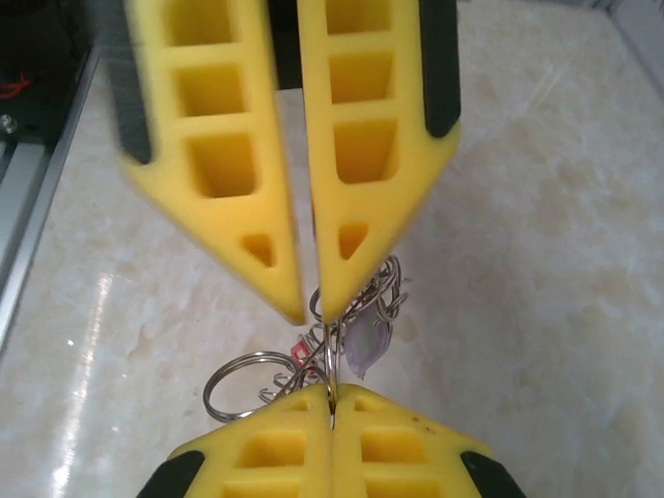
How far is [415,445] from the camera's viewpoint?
0.069 meters

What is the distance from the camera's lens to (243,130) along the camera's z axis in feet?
0.209

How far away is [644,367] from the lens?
0.346m

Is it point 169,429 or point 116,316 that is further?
point 116,316

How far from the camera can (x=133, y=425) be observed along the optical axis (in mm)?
261

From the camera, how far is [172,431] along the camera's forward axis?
26.3 cm

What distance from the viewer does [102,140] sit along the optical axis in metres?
0.364

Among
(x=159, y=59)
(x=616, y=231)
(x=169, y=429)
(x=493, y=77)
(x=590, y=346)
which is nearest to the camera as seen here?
(x=159, y=59)

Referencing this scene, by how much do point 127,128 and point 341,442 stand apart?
0.198 ft

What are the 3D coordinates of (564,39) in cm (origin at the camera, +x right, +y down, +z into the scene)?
(33.9, -31.1, 58.9)

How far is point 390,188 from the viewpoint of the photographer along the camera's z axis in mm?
66

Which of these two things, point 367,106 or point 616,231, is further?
point 616,231

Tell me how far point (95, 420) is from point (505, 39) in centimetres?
63.8

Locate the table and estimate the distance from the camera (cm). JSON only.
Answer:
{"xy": [540, 259], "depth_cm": 38.3}

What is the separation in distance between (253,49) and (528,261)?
0.374m

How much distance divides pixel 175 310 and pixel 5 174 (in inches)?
7.48

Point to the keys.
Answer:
(365, 339)

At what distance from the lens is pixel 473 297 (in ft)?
1.153

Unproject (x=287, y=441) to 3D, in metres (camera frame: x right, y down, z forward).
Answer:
(-0.008, 0.033, 0.071)
